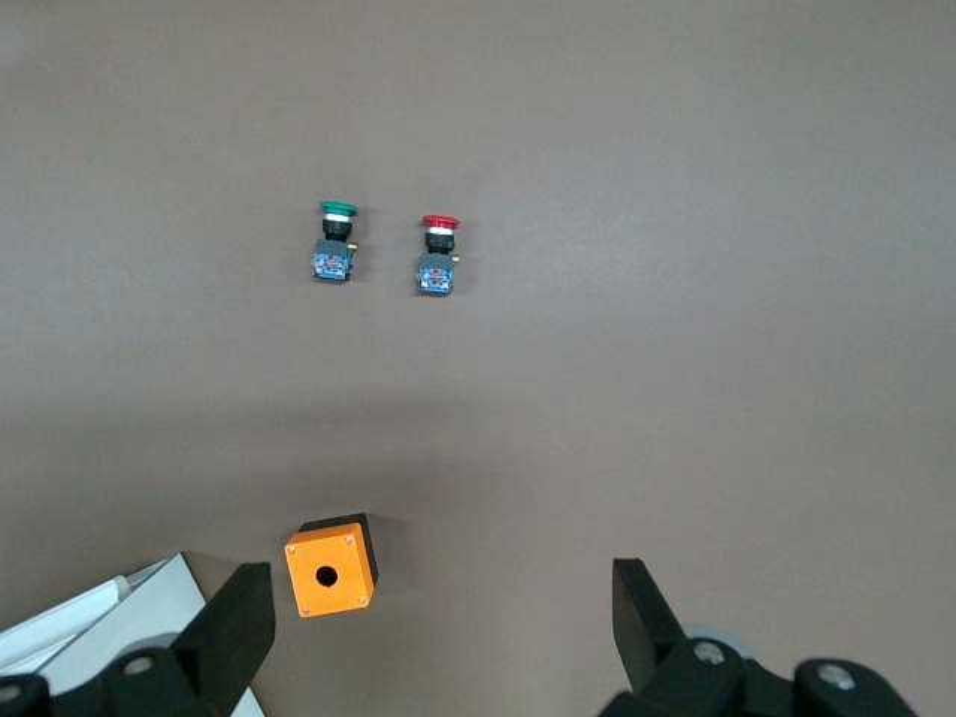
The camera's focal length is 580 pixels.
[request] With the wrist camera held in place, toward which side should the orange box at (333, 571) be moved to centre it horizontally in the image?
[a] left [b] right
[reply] b
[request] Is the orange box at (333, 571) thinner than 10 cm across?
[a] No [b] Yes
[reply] b
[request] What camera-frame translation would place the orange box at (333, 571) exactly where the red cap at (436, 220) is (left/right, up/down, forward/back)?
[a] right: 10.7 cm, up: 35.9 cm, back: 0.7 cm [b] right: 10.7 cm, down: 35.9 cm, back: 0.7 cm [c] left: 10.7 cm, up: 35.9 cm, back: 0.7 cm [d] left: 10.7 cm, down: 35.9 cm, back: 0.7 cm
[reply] a
